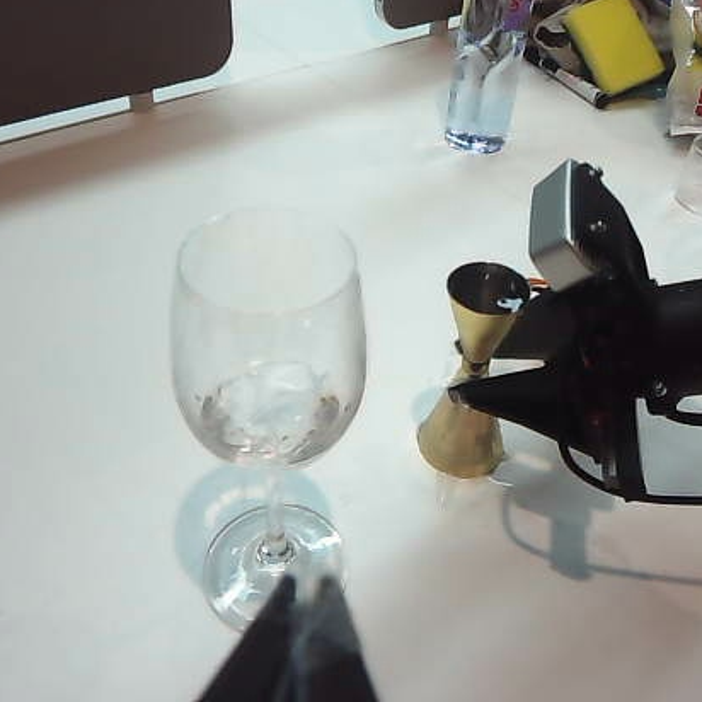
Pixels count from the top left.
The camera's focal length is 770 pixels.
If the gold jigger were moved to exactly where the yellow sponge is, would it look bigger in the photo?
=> no
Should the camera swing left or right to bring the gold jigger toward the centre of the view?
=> right
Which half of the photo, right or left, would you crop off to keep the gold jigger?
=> left
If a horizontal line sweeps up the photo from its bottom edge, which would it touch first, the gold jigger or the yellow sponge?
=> the gold jigger
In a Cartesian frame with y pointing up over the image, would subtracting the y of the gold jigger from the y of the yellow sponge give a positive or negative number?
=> positive
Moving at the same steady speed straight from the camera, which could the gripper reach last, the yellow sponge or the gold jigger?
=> the yellow sponge
